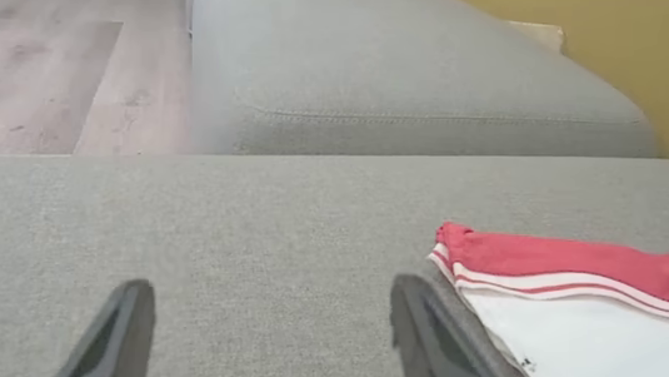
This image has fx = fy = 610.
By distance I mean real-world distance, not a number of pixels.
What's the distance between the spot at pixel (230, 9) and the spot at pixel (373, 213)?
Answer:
0.776 metres
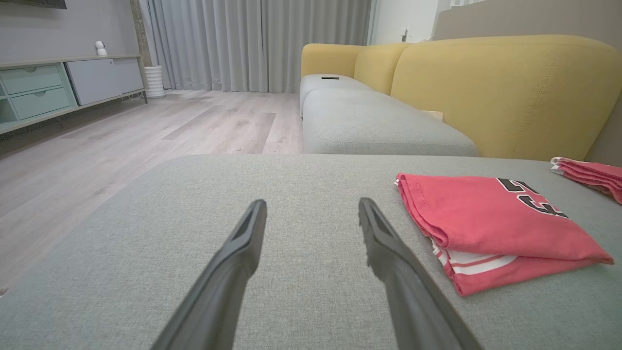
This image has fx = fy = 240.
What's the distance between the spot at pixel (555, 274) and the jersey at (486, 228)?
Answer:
0.091 metres
